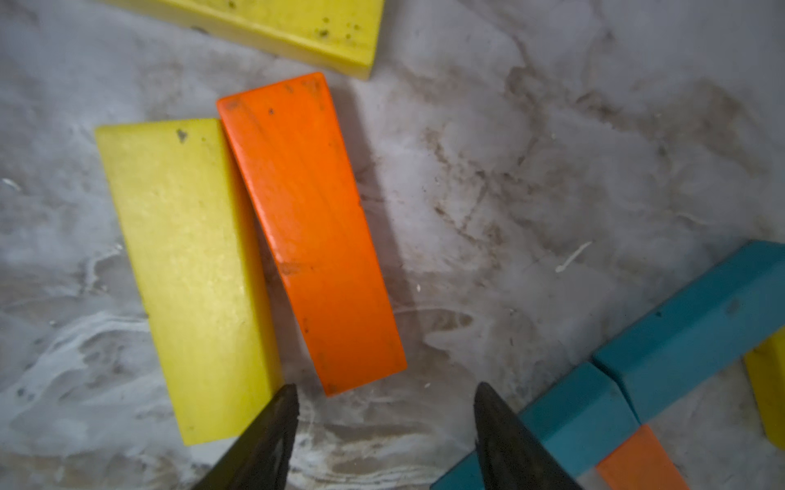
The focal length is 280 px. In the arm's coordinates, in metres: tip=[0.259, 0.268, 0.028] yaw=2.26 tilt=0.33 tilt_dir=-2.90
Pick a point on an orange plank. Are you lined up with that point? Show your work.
Orange plank: pixel (279, 119)
Where the gripper would land: (383, 373)
Error right in the picture: about -0.030 m
Error up in the picture: about 0.083 m
Picture right, in the arm's axes = (cos(yaw), sin(yaw)) = (cos(2.26), sin(2.26)) = (-0.636, 0.772)
Picture up, in the arm's axes = (-sin(yaw), cos(yaw)) = (-0.772, -0.636)
Move = error right * picture right + error up * picture up = -0.030 * (-0.636, 0.772) + 0.083 * (-0.772, -0.636) = (-0.045, -0.076) m
New position = tip + move = (0.259, 0.268) + (-0.045, -0.076) = (0.214, 0.192) m
Length of the move = sqrt((-0.045)^2 + (-0.076)^2) = 0.088 m
Lined up (within 0.02 m)? 0.088 >= 0.02, so no
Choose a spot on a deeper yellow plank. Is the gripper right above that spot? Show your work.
Deeper yellow plank: pixel (176, 182)
Where the gripper would land: (383, 373)
Error right in the picture: about -0.057 m
Error up in the picture: about 0.068 m
Picture right, in the arm's axes = (cos(yaw), sin(yaw)) = (cos(2.26), sin(2.26)) = (-0.636, 0.772)
Picture up, in the arm's axes = (-sin(yaw), cos(yaw)) = (-0.772, -0.636)
Move = error right * picture right + error up * picture up = -0.057 * (-0.636, 0.772) + 0.068 * (-0.772, -0.636) = (-0.016, -0.087) m
New position = tip + move = (0.259, 0.268) + (-0.016, -0.087) = (0.243, 0.181) m
Length of the move = sqrt((-0.016)^2 + (-0.087)^2) = 0.088 m
Lined up (within 0.02 m)? 0.088 >= 0.02, so no
